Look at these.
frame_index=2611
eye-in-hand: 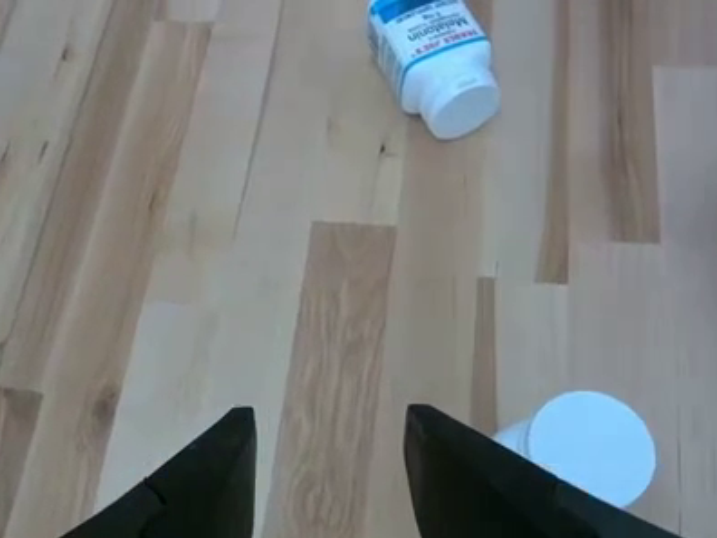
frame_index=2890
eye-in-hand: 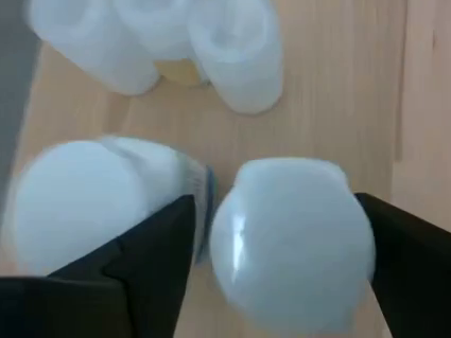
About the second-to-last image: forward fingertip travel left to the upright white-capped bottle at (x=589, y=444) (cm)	7.0
